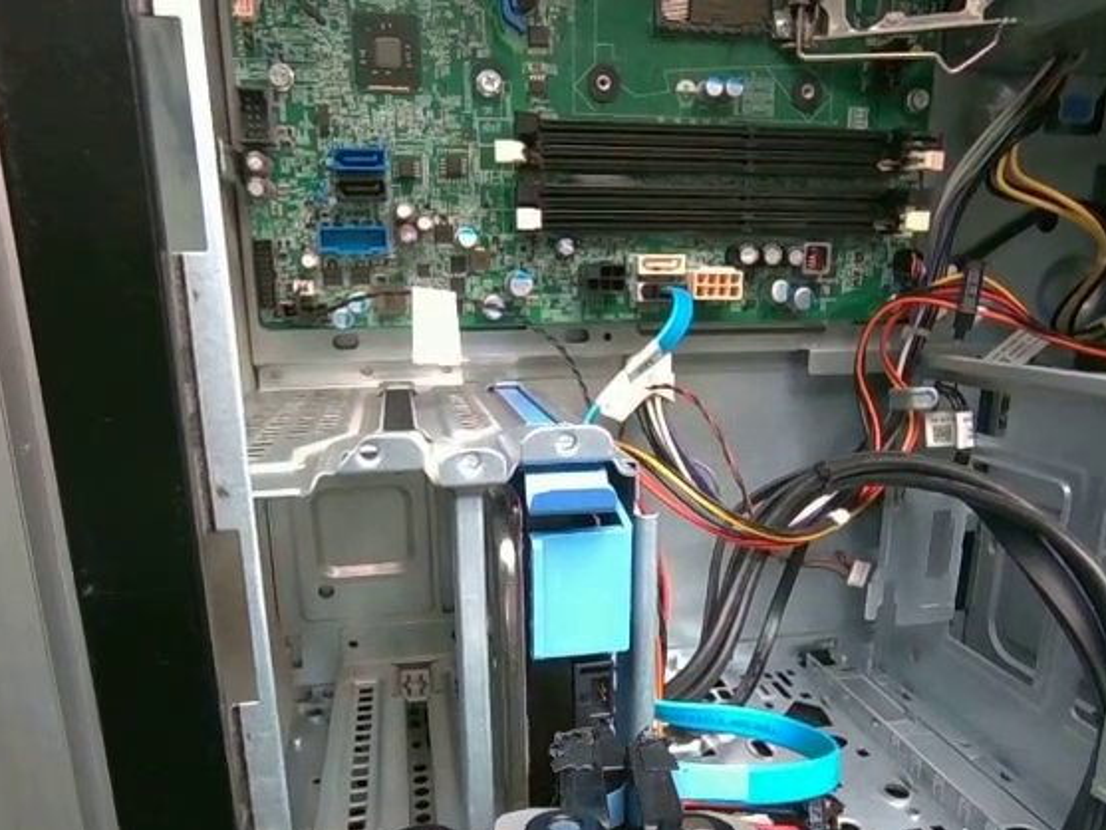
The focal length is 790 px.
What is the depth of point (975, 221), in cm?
31.8
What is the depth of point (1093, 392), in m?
0.23
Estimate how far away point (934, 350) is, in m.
0.30
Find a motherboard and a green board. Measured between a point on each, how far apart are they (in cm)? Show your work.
Motherboard: at (553, 159), depth ≈ 26.6 cm
Green board: at (441, 124), depth ≈ 26.3 cm
Difference across the image ≈ 3.9 cm
Depth difference = 26.6 − 26.3 = 0.3 cm
Total distance = √(difference across the image² + depth difference²) = √(3.9² + 0.3²) = 3.9 cm
